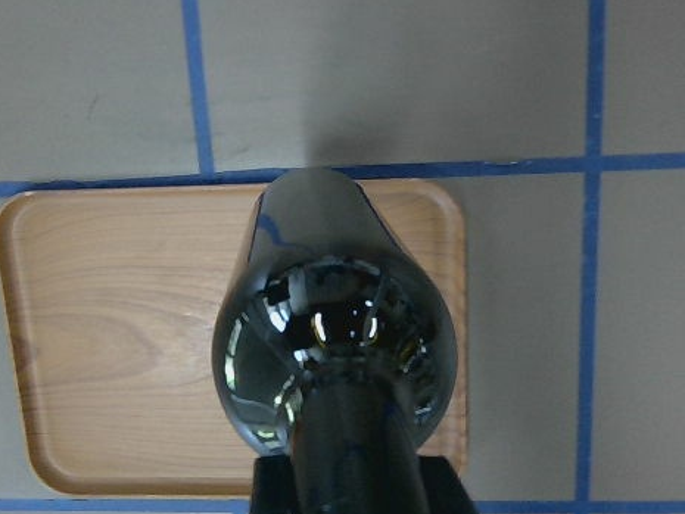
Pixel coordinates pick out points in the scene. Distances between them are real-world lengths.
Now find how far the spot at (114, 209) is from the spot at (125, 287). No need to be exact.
~5 cm
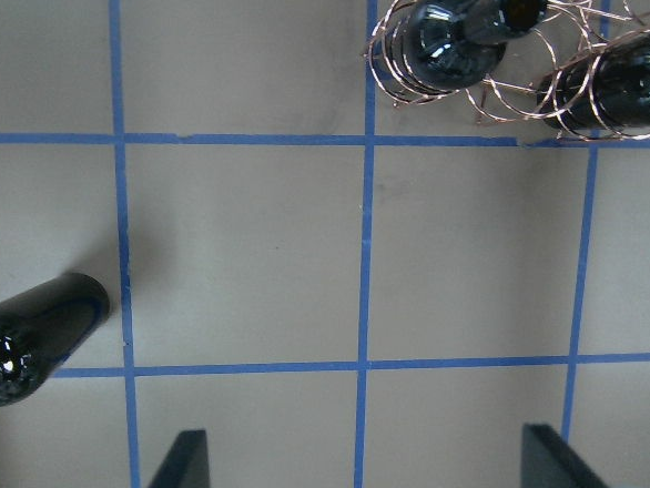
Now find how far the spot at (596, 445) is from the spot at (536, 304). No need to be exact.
~19 cm
